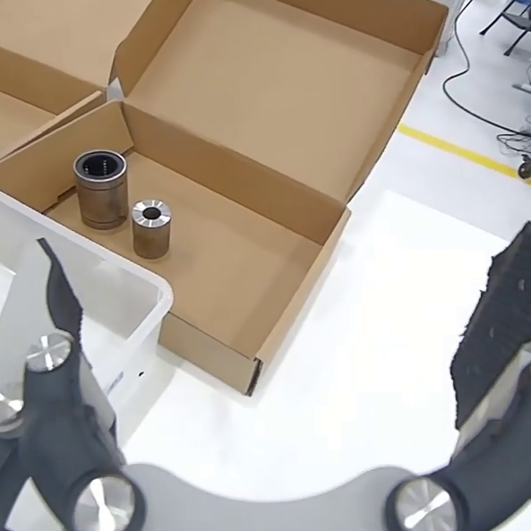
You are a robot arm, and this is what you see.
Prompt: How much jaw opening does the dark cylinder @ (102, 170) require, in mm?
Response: 47 mm.

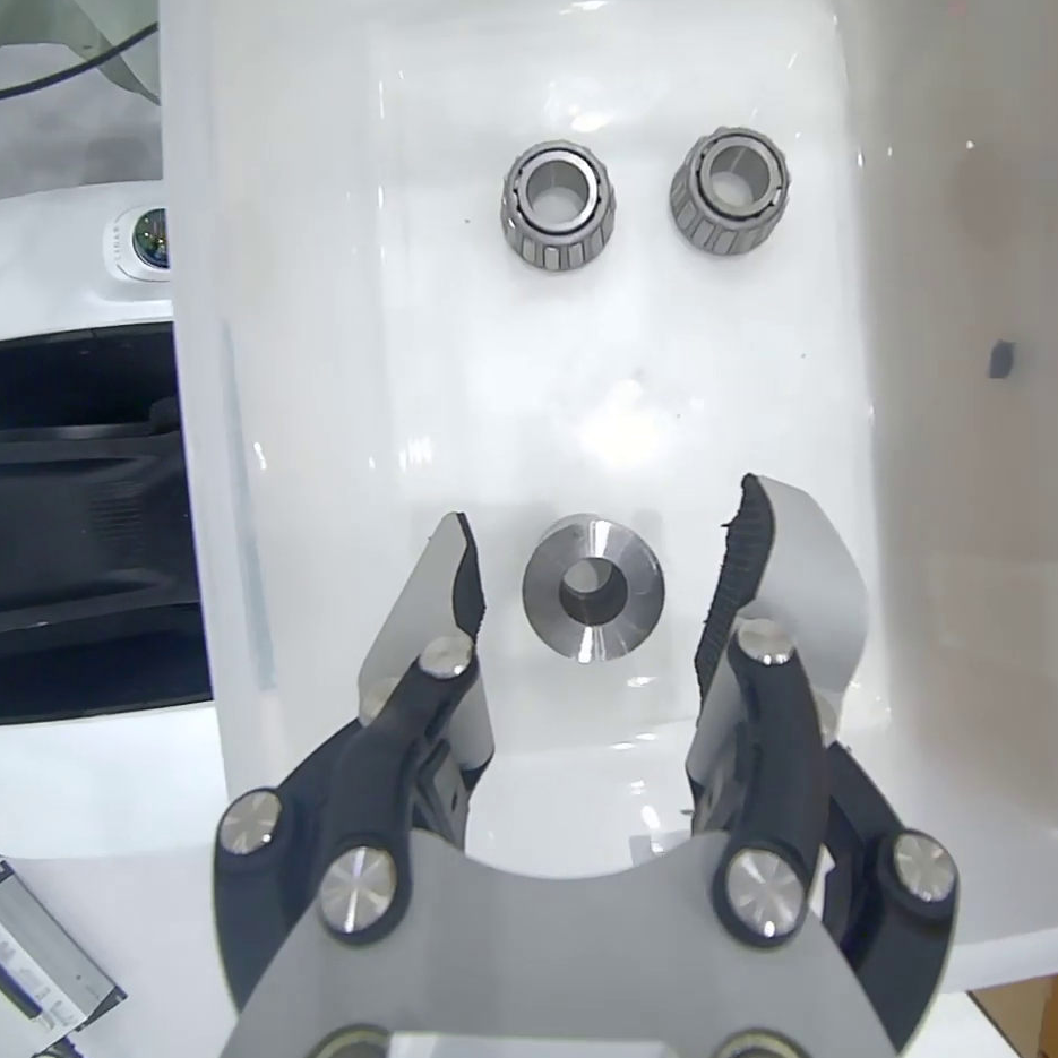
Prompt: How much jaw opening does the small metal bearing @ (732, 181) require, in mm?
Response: 36 mm.

